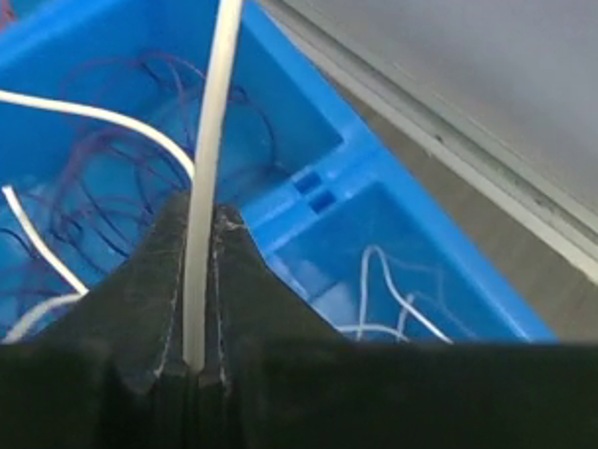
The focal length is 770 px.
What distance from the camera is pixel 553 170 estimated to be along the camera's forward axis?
48.1cm

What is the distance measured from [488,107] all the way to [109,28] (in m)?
0.238

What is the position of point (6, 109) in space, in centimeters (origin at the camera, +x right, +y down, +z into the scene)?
(-15.0, -5.9, 37.9)

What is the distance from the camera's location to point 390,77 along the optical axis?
52.3 centimetres

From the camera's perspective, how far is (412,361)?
0.118 ft

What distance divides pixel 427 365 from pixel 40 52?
1.198ft

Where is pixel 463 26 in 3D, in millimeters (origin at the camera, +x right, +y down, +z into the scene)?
(93, -113, 442)

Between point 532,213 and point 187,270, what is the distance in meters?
0.397

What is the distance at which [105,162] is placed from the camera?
17.81 inches

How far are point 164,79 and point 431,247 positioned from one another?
19.6cm

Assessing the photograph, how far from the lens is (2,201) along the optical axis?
43.8cm

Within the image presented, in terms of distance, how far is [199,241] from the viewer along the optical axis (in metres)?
0.120

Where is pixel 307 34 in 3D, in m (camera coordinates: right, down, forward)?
(0.006, -0.135, 0.541)

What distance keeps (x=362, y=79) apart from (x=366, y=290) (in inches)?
6.70

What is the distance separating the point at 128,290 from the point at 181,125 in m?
0.362

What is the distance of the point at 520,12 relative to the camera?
400 mm

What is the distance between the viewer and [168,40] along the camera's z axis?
412 mm

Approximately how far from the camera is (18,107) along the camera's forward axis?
0.384m
